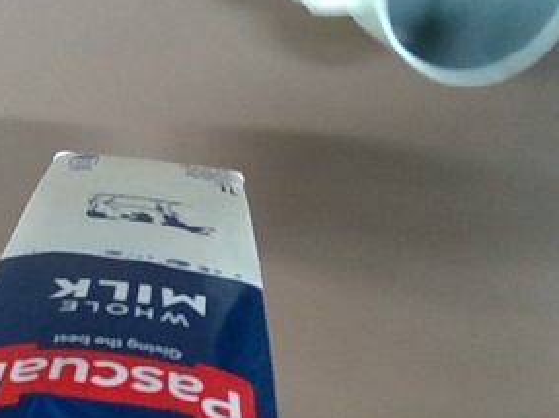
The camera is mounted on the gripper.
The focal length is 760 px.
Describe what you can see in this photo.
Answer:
A blue and white Pascual whole milk carton appears upside down at the lower left, with a red band across its brand name. A white cup is partly visible at the upper right. The background is a plain brownish surface with soft shadows.
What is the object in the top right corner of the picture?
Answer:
A white cup with a handle
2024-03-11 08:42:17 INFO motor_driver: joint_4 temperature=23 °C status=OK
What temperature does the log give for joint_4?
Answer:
The log gives a temperature of 23 °C for joint_4.
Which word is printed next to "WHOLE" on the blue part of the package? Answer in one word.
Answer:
Milk
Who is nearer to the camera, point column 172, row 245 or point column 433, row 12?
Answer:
point column 172, row 245
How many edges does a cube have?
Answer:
A cube has 12 edges.
